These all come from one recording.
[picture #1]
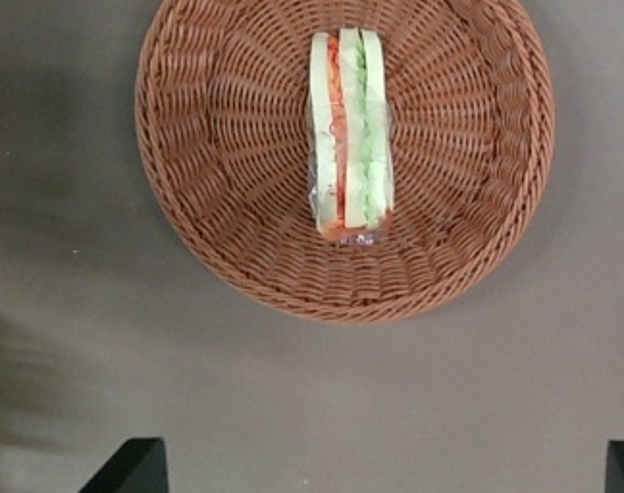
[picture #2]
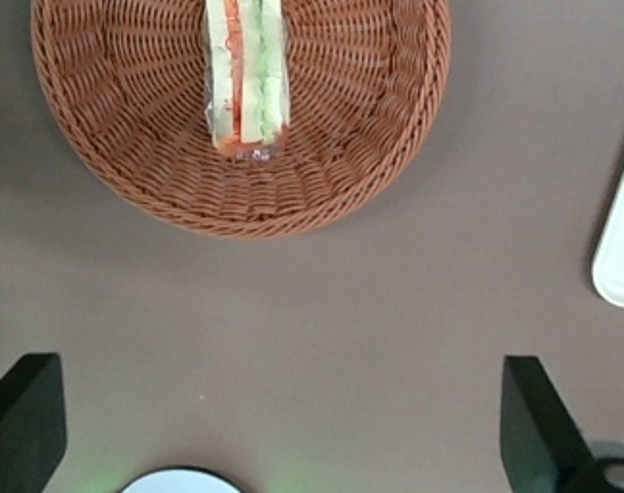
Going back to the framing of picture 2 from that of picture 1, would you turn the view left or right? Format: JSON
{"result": "right"}
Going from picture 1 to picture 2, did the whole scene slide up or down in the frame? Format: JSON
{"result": "up"}
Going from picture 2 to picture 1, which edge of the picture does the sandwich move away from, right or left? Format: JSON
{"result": "left"}
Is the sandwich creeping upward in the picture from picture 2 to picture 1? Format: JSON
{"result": "no"}
